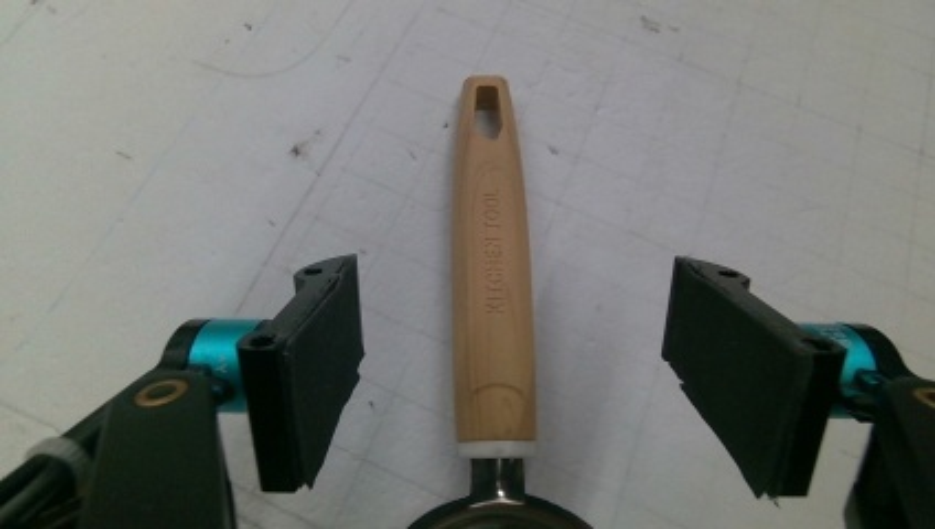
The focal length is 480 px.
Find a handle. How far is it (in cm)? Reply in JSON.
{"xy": [492, 283], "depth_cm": 13.5}
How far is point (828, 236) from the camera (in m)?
0.166
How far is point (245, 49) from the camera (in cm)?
17.7
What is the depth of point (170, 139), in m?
0.164
